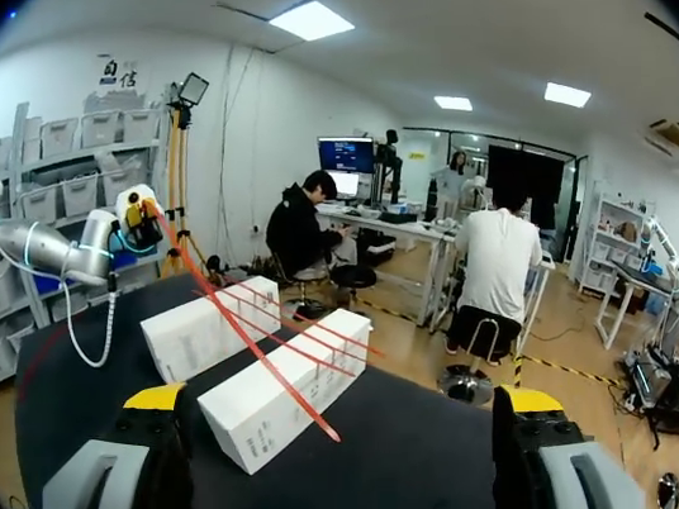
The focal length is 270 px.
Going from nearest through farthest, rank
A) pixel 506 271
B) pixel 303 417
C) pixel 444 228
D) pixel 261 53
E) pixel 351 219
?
pixel 303 417 → pixel 506 271 → pixel 444 228 → pixel 351 219 → pixel 261 53

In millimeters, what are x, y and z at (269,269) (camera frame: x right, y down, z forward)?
(-755, 150, 2801)

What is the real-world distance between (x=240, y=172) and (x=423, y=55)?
251.1 centimetres

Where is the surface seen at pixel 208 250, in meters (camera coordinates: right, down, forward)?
(-1.374, -0.065, 2.571)

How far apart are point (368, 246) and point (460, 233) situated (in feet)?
6.464

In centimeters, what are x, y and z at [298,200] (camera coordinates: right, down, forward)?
(-26.2, -34.6, 167.4)

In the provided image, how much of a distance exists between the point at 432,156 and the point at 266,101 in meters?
4.025

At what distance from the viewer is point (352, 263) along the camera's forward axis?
6.629 ft

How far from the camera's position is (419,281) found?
2.994 meters

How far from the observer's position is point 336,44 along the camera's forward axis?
7.779 ft

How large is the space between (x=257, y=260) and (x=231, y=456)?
2.721m

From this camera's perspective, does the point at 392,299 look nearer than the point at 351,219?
No

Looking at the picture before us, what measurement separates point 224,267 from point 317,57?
2.820 metres

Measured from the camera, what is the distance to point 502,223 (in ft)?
3.794

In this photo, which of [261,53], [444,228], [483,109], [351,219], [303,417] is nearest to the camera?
[303,417]

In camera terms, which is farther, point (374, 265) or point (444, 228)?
point (374, 265)

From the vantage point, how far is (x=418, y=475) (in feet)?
0.794

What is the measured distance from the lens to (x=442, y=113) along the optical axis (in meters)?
4.645

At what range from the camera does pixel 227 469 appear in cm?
23.5

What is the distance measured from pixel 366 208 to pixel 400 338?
114.4 cm

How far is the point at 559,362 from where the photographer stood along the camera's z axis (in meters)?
1.426

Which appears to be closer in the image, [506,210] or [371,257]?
[506,210]

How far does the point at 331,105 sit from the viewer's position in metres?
3.653
